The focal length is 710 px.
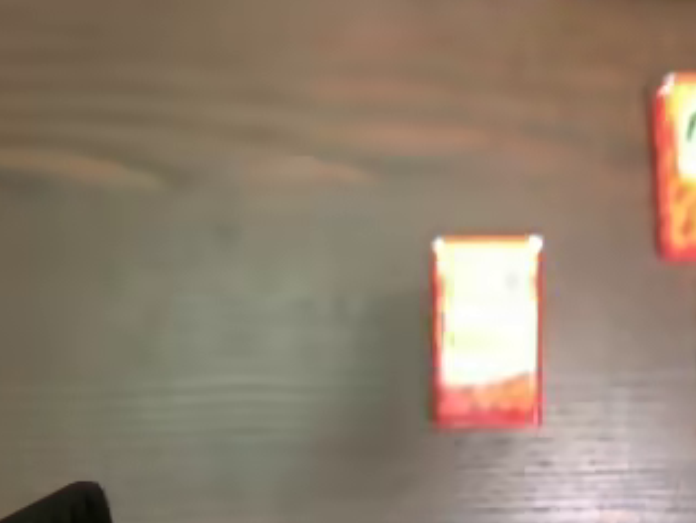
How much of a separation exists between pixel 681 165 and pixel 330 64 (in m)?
0.14

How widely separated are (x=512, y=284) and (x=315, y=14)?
5.04 inches

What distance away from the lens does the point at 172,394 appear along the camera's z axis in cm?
26.2

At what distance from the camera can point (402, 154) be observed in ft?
0.88

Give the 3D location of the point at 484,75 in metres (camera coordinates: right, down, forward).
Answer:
(0.053, -0.071, 0.268)

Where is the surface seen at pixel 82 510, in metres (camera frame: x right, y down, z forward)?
(-0.035, 0.033, 0.098)

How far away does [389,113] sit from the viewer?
26.9 centimetres

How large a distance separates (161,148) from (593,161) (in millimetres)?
161

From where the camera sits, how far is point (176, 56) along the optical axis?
0.28m

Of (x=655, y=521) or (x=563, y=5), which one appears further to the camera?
(x=563, y=5)

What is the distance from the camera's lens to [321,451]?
0.25m

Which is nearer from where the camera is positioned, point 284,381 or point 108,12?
point 284,381

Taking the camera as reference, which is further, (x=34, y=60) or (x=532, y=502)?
(x=34, y=60)

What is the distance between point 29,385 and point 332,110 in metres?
0.15

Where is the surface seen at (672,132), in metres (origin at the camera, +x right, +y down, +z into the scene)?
(0.118, -0.047, 0.246)

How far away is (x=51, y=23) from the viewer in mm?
284

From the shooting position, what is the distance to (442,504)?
24.8cm

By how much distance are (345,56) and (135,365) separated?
0.14 m

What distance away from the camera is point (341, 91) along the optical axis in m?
0.27

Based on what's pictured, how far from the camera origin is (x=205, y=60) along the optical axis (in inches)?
10.93

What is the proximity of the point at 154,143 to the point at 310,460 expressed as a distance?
0.13 metres
